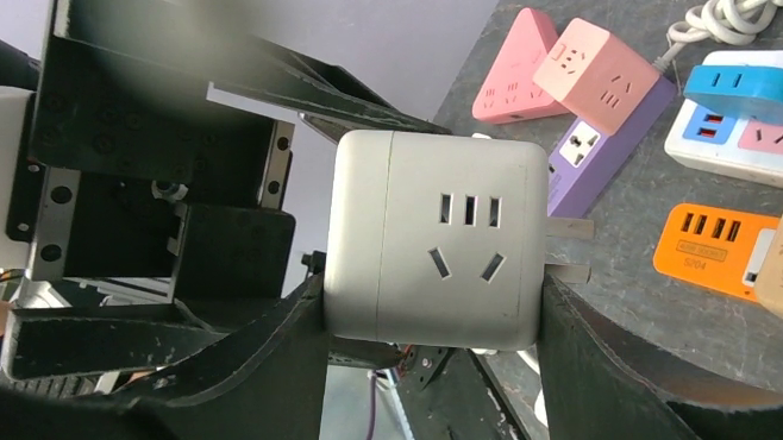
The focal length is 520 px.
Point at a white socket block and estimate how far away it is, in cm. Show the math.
Location: (433, 276)
Opposite edges: (330, 232), (544, 248)
Size in the image = √((544 - 330)² + (248 - 232)²) = 215 px
True size ≈ 5.5 cm
Distance from the camera = focal length · true size / size in the image = 520 · 5.5 / 215 = 13.3 cm
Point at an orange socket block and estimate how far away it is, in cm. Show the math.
Location: (714, 244)
Opposite edges: (702, 287), (724, 209)
Size in the image = √((724 - 702)² + (287 - 209)²) = 81 px
True size ≈ 4.9 cm
Distance from the camera = focal length · true size / size in the image = 520 · 4.9 / 81 = 31.5 cm
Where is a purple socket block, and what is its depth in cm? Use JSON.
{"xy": [577, 182], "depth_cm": 43.0}
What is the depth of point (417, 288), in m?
0.130
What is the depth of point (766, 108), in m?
0.273
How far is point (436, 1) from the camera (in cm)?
75.9
